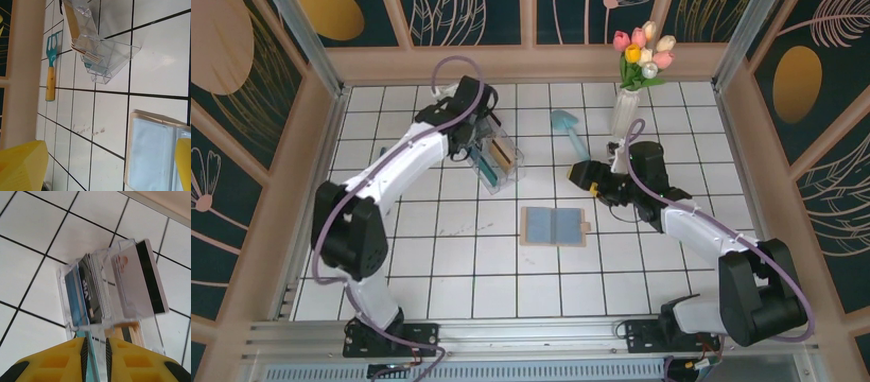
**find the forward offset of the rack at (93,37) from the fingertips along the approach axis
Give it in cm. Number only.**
19.9

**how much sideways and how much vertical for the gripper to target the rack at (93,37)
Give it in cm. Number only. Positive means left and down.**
2.3, -1.0

